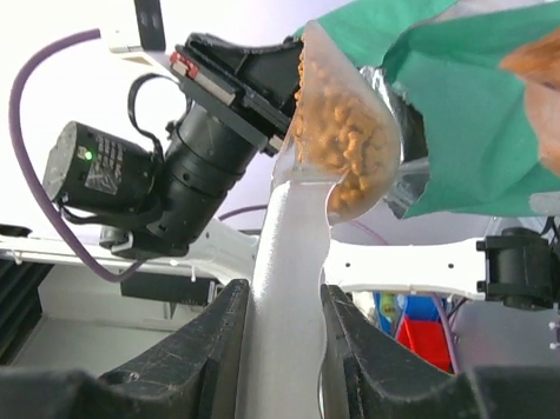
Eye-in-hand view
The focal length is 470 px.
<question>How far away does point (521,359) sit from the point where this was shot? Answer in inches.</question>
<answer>26 in</answer>
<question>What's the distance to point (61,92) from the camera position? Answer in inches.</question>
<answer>29 in</answer>
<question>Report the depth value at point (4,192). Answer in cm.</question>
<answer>84 cm</answer>
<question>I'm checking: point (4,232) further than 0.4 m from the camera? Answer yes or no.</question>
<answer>yes</answer>
